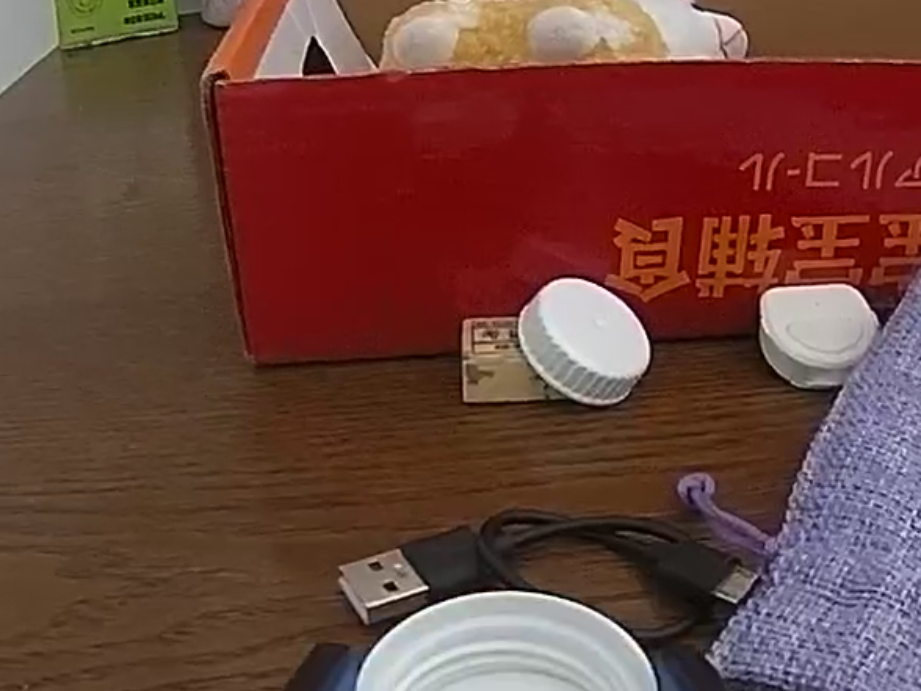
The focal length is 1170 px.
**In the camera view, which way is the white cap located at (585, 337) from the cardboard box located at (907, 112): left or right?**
left

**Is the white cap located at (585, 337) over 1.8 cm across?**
Yes.

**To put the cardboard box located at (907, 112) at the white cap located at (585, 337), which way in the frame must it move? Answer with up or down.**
down

